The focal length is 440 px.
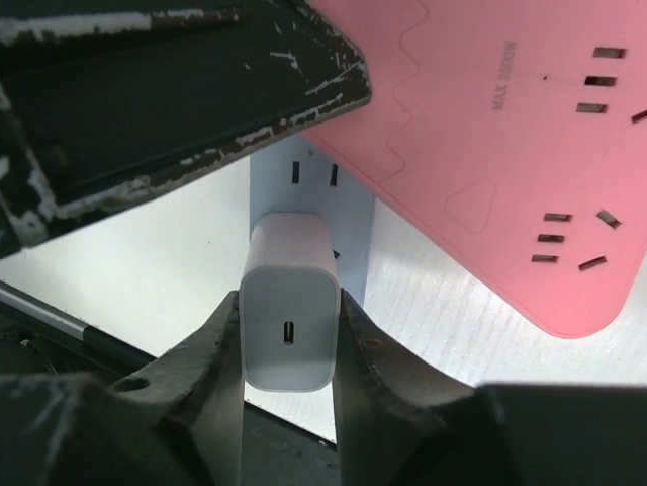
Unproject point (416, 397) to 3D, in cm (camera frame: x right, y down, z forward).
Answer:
(1.3, 2.2, 6.4)

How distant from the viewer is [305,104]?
0.101 meters

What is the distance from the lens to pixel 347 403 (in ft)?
0.388

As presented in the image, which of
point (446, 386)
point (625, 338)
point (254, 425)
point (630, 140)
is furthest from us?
point (254, 425)

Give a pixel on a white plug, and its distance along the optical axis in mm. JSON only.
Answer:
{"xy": [290, 299], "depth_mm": 120}

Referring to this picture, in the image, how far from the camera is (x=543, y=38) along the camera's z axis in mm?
113

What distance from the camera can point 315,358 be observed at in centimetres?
12.6

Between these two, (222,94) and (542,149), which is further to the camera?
(542,149)

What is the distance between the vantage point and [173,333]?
0.787 ft

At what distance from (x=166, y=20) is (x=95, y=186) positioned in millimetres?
32

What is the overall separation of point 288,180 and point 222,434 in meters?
0.094

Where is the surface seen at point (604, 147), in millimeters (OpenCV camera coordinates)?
(75, -26, 121)

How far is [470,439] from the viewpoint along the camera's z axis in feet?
0.150

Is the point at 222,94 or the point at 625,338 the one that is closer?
the point at 222,94

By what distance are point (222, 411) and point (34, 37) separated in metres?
0.078

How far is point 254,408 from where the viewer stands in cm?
24.1

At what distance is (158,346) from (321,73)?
19.9 centimetres

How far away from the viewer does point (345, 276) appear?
7.21 inches
